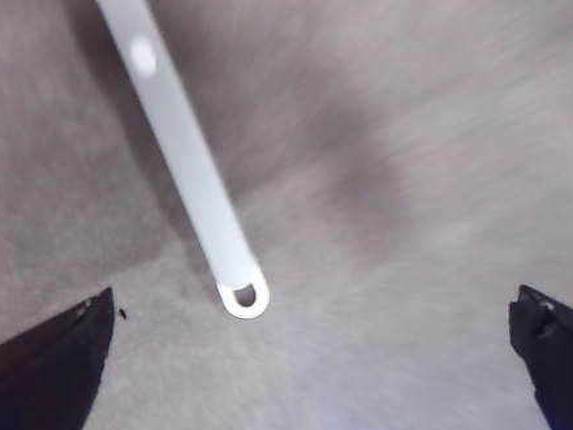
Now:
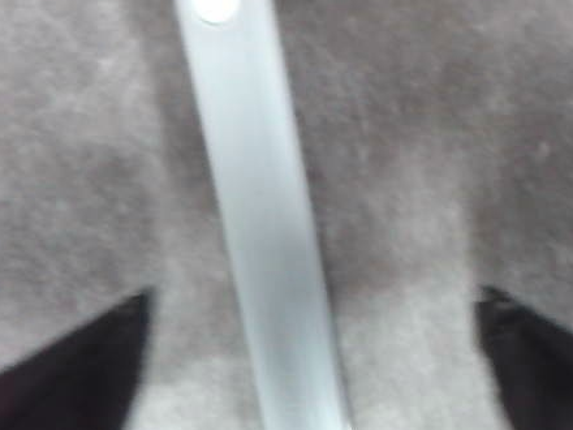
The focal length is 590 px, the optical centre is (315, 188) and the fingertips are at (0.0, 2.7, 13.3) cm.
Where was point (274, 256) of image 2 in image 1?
[190, 155]
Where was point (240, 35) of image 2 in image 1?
[160, 78]
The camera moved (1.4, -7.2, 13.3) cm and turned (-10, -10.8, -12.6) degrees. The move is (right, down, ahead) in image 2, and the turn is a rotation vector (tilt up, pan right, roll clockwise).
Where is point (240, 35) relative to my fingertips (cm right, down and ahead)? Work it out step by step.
Match in image 1: (160, 78)
Lens distortion: small
With the camera's turn undone = (160, 78) rotated by (10, 10.8, 12.6) degrees = (309, -48)
Disparity in y = -48 - 35 = -83 px
Pixels from centre = -48 - 188 = -236 px
Depth = (focal length * move down - pixels from centre * move ahead) / disparity = (590 * (-7.2) - (-236) * 13.3) / (-83) = (-4248 - (-3138.8)) / (-83) = -1109.2 / (-83) = 13.4 cm
Right of the camera = (x - centre x) * depth / focal length = (240 - 315) * 13.4 / 590 = -1.7 cm
Down from the camera = (y - centre y) * depth / focal length = (35 - 188) * 13.4 / 590 = -3.5 cm
Offset = (right, down, depth) - fingertips = (-1.7, -3.5, 13.4) - (0.0, 2.7, 13.3) = (-1.7, -6.2, 0.1) cm
Between the fingers? no
